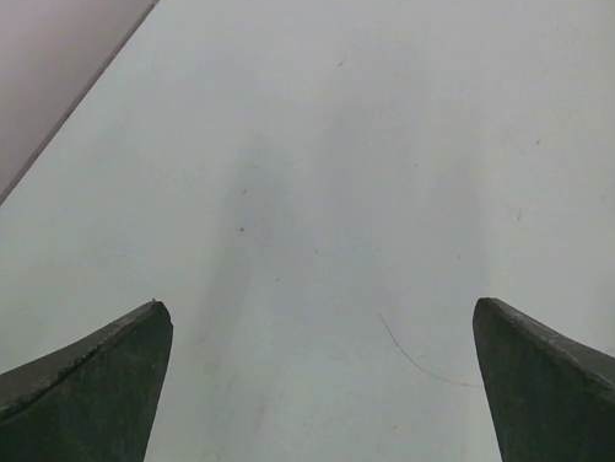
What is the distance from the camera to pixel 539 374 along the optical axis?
3.98 inches

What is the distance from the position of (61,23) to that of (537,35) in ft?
1.184

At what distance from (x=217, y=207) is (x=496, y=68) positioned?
0.237 metres

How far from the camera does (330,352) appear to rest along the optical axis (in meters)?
0.259

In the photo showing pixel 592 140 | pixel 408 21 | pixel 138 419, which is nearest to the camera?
pixel 138 419

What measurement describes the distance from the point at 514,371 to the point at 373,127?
264mm

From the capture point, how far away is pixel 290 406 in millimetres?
242

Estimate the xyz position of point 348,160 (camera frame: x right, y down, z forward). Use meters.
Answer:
(0.026, -0.045, 0.339)

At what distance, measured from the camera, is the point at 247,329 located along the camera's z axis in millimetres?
267

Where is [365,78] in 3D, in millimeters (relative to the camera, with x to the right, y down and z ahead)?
(43, -112, 390)

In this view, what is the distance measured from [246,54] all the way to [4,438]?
0.370 m

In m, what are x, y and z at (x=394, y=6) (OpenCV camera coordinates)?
(0.074, -0.189, 0.447)

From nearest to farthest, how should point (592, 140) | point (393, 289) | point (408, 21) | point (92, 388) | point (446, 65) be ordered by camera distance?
1. point (92, 388)
2. point (393, 289)
3. point (592, 140)
4. point (446, 65)
5. point (408, 21)

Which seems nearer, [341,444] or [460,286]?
[341,444]

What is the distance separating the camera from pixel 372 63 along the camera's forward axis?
400 millimetres

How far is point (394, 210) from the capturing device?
0.313m

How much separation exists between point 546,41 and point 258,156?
25.7 centimetres

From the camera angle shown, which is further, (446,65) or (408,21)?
(408,21)

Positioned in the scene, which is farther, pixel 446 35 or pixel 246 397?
pixel 446 35

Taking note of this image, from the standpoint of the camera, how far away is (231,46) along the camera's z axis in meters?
0.414

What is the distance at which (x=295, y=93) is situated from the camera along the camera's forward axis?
1.242 ft

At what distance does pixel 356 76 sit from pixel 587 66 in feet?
0.584

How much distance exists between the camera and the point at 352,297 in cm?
27.7
